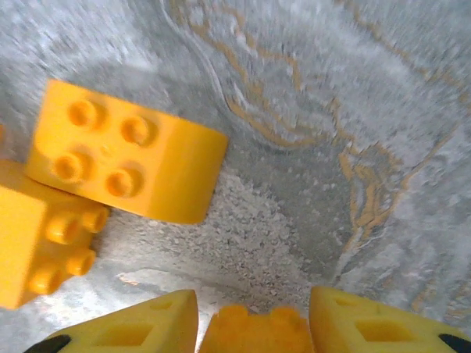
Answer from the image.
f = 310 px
Q: From which side should air be blown at the orange-yellow lego @ (x=108, y=150) to move it toward the photo's middle, right or left?
A: left
Q: Suppose someone pokes the orange-yellow lego @ (x=108, y=150) so it slides right in the picture; does it go away from the centre or toward the centre of the frame?
A: toward the centre
Q: If you rotated this photo by 180 degrees, would the orange-yellow brick @ (x=244, y=344) be the higher of the two, compared with the orange-yellow lego @ (x=108, y=150)?
A: yes
